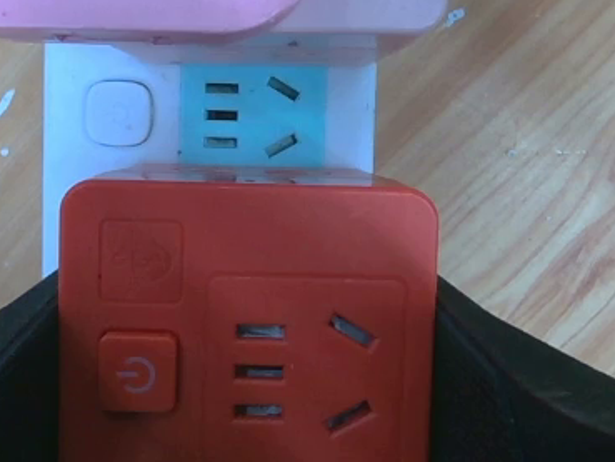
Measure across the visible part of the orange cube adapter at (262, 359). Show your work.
Physical size ≈ 5.7 cm
Opposite edges: (60, 355), (430, 364)
Size in the image = sqrt((430 - 60)^2 + (364 - 355)^2) = 370 px
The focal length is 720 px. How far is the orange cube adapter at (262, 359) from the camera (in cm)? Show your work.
Depth = focal length * physical size / size in the image = 720 * 5.7 / 370 = 11.1 cm
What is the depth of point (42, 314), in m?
0.11
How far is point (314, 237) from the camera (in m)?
0.11
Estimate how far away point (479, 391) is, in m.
0.09
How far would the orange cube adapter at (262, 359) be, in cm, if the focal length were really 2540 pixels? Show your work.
Depth = focal length * physical size / size in the image = 2540 * 5.7 / 370 = 39.1 cm
